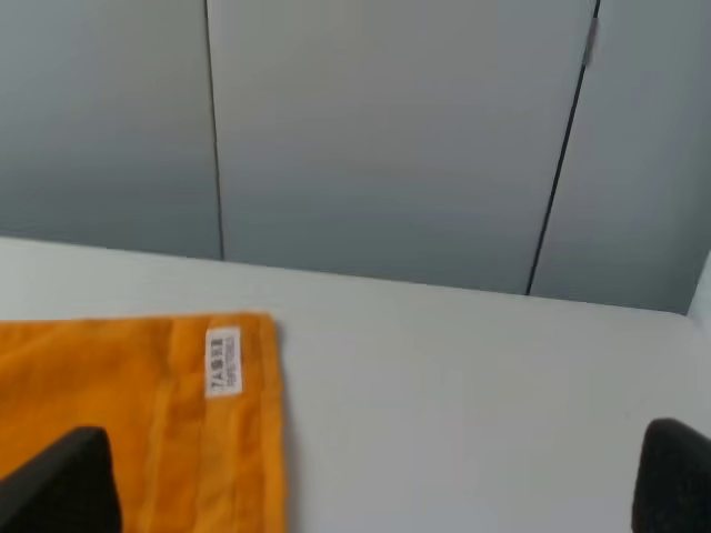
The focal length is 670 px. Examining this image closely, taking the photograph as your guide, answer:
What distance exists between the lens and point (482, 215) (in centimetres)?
72.9

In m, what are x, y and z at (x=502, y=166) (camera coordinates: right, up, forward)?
(0.147, 0.105, 0.692)

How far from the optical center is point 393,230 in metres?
0.751

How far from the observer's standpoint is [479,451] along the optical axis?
50.1cm

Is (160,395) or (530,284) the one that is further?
(530,284)

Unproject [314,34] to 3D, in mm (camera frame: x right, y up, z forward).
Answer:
(-40, 217, 631)

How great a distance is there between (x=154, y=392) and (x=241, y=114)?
12.03 inches

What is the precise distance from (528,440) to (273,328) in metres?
0.226

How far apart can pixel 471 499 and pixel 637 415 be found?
0.539ft

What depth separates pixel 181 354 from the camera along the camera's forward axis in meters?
0.546

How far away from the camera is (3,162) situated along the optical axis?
757mm

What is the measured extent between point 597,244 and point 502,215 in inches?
4.24

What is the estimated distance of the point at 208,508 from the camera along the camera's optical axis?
1.458ft

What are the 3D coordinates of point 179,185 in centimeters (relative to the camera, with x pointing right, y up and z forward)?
(-19.7, 9.2, 74.9)

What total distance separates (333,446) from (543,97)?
38.1cm

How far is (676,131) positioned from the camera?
0.646 m

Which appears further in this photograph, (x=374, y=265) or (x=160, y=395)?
(x=374, y=265)

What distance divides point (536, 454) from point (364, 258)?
33.6 cm

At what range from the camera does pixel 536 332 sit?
23.84 inches

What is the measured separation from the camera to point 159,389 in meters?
0.521
